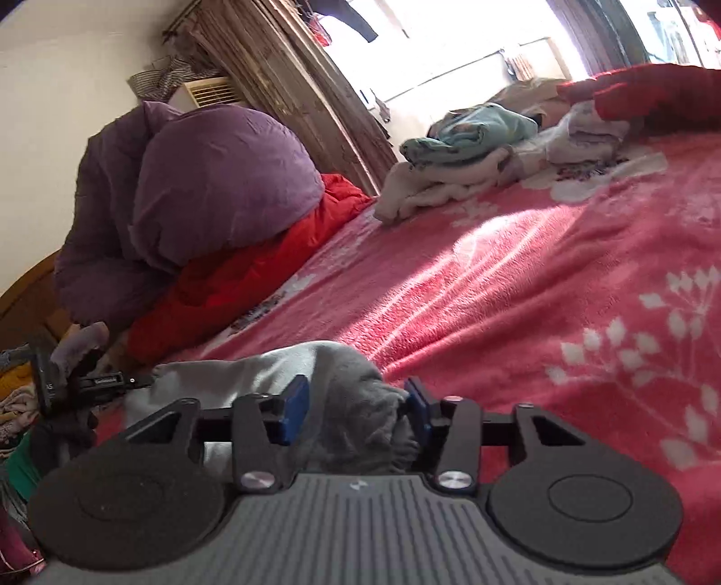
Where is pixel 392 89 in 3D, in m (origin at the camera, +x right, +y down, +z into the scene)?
(0.355, -2.112, 2.804)

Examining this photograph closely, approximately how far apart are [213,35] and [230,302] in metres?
2.325

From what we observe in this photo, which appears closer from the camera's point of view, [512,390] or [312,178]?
[512,390]

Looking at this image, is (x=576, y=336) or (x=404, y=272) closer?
(x=576, y=336)

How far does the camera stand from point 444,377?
0.651 feet

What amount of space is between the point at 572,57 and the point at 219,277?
2.153m

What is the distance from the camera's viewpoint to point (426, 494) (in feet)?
0.174

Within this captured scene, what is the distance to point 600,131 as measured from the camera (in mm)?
338

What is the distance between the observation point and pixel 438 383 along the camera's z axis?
0.197 m

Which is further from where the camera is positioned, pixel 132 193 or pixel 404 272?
pixel 132 193

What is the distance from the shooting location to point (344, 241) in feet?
2.203

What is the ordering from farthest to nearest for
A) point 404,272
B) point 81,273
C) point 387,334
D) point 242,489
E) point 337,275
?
point 81,273
point 337,275
point 404,272
point 387,334
point 242,489

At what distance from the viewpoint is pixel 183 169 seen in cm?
55.7

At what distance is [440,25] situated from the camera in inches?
90.86

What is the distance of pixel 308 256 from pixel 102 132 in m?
0.673

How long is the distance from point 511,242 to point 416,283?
0.101 metres

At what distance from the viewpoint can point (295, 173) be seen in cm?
73.1

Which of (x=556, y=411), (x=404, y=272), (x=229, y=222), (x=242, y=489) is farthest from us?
(x=229, y=222)

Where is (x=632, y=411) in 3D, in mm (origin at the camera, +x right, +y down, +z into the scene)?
(124, 48, 106)

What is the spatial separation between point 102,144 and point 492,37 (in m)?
3.256

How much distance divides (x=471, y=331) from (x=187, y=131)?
2.180 ft

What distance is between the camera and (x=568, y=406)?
0.131 metres

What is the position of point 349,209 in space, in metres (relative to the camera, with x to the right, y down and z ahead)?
(-0.019, -0.246, 0.858)
